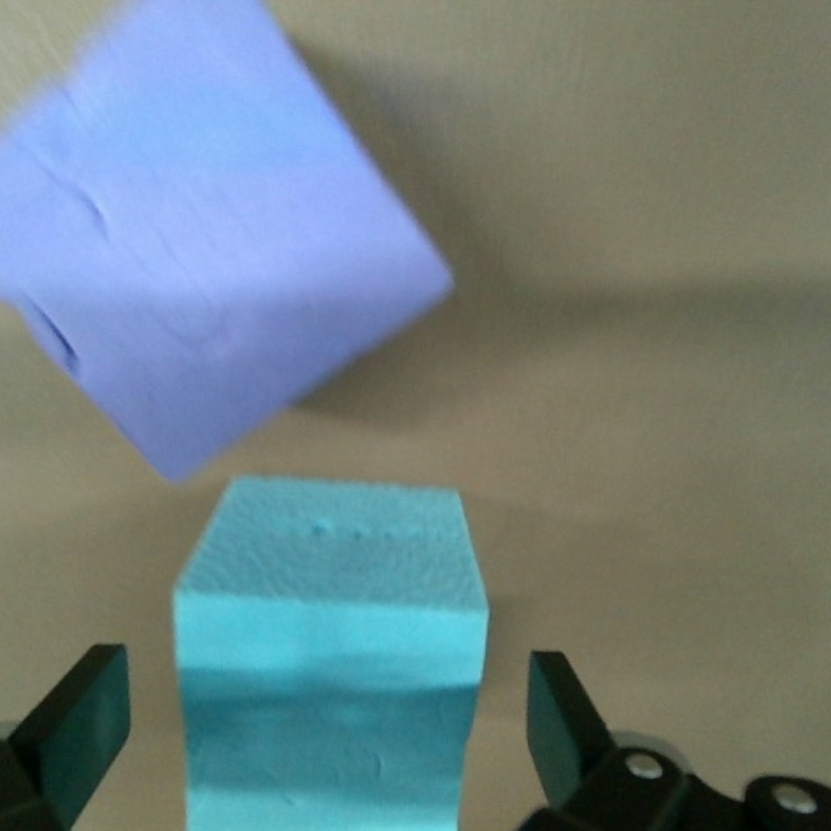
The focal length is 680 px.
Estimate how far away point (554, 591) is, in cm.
18.7
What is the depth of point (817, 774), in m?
0.21
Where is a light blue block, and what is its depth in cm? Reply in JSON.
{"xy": [328, 651], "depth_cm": 12.2}
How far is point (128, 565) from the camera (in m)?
0.19
